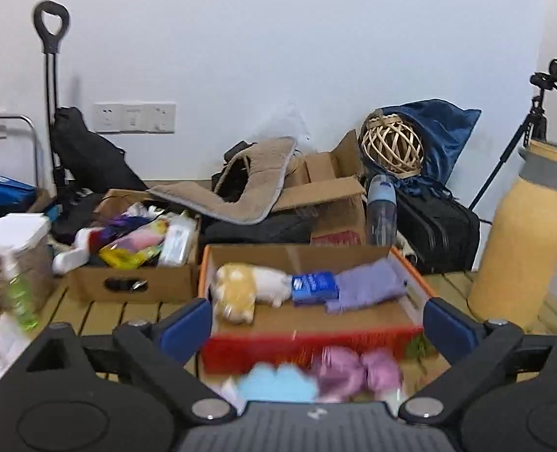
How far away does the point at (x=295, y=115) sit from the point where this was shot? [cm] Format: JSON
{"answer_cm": 103.5}

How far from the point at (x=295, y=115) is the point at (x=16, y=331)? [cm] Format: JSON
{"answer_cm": 89.4}

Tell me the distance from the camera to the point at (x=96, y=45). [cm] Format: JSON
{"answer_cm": 89.1}

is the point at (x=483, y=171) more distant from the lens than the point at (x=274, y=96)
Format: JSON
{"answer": true}

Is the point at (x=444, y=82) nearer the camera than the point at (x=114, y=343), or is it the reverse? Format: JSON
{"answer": "point at (x=114, y=343)"}

